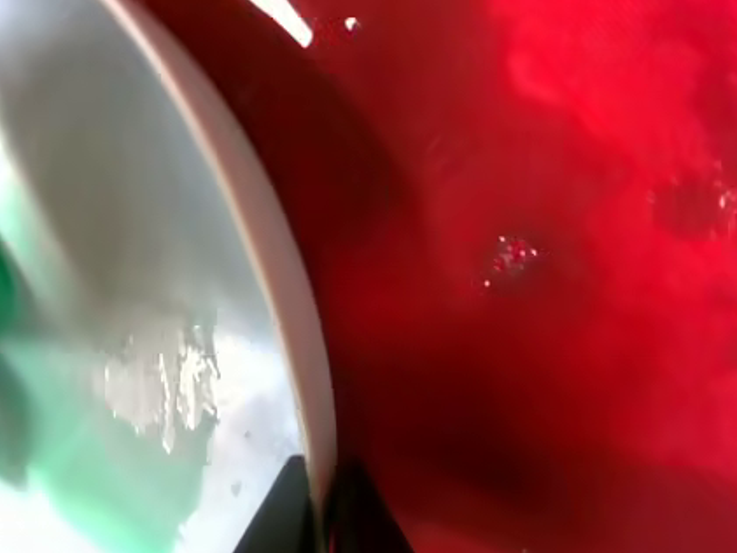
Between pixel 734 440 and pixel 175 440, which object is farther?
pixel 175 440

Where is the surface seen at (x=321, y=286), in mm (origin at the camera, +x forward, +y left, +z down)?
(95, 8, 2)

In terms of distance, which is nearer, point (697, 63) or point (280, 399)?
point (697, 63)

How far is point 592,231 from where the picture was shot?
75 mm

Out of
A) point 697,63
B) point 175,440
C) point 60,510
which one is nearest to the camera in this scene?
point 697,63

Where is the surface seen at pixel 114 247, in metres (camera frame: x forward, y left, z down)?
(0.108, 0.050, -0.006)

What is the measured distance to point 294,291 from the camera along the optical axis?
0.300ft

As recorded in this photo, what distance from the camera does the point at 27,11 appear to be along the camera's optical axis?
3.93 inches

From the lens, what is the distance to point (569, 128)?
0.074m

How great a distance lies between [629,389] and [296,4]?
7.3cm

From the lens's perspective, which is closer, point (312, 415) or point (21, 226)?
point (312, 415)

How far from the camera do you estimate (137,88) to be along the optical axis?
94 mm

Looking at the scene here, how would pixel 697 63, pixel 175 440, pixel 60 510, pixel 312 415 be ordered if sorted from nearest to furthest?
pixel 697 63, pixel 312 415, pixel 175 440, pixel 60 510

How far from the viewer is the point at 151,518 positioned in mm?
123

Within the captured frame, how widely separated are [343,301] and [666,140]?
50 millimetres

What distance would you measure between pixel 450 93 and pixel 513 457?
0.054 meters

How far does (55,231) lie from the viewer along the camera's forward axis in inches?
4.52

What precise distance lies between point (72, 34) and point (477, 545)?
11.2cm

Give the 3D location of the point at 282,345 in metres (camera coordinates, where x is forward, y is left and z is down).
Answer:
(0.087, 0.013, 0.011)

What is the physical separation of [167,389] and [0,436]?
0.229 feet

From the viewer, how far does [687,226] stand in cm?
7.1

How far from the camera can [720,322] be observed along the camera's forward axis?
0.236 ft

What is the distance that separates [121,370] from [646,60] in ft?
0.350
